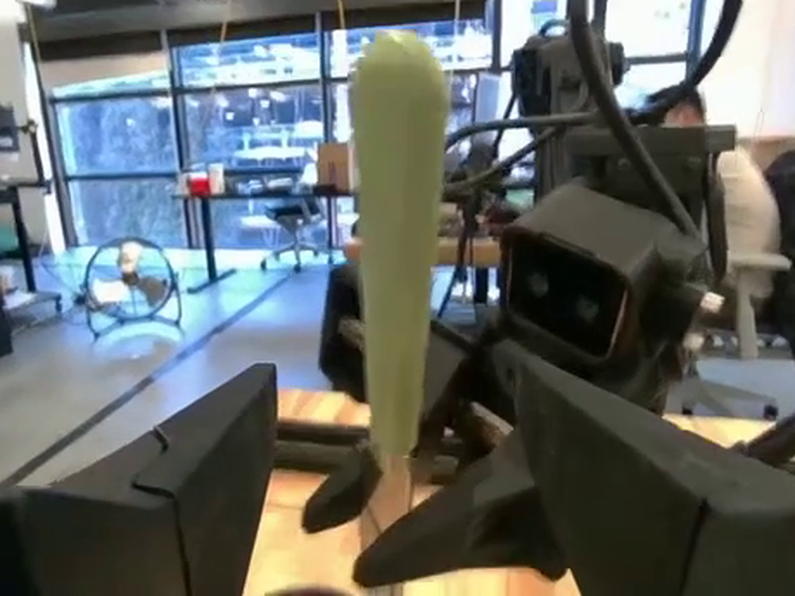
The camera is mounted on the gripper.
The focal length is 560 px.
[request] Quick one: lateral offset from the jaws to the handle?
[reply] Left: 0.2 centimeters.
